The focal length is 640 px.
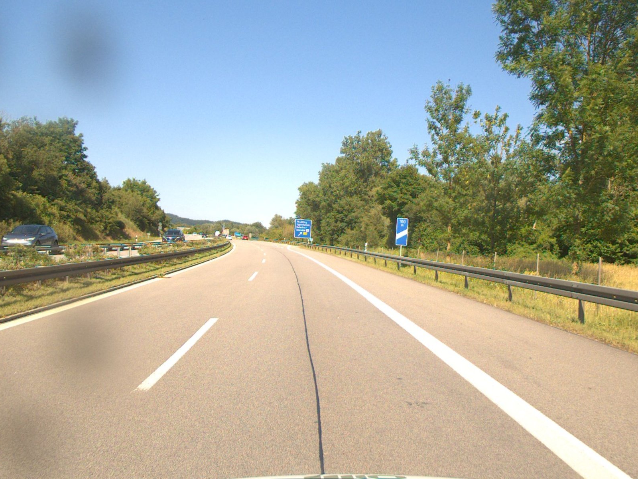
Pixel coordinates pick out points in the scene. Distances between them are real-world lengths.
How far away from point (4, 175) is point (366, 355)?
55.3 metres

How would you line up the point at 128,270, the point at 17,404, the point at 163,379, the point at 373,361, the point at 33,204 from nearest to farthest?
the point at 17,404, the point at 163,379, the point at 373,361, the point at 128,270, the point at 33,204

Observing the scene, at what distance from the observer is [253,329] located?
1077 centimetres

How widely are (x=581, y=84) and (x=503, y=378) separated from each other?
22228 mm

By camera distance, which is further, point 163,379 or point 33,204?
point 33,204

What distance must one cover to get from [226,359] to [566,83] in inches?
778

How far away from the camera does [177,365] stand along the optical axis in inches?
308

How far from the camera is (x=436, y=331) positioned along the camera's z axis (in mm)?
10639

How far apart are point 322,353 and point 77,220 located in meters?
72.2

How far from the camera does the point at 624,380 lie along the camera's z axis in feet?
22.8

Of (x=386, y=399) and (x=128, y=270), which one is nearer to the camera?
(x=386, y=399)

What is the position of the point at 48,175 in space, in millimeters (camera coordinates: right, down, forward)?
(-30109, -6795, 71824)

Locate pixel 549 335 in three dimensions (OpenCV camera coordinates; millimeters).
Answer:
(3636, 1446, 10153)

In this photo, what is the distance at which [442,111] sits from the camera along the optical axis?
46538 mm

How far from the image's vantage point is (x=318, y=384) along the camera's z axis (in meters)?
6.74

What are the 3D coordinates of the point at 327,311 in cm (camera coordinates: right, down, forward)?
(19, 145, 1368)

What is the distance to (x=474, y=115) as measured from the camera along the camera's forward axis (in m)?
37.8

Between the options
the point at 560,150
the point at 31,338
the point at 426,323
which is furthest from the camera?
the point at 560,150

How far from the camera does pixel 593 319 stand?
40.3 ft

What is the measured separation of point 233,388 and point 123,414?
134 cm

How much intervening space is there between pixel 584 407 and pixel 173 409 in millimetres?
3733

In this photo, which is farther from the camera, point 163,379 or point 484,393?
point 163,379

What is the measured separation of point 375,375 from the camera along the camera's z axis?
7.20 meters
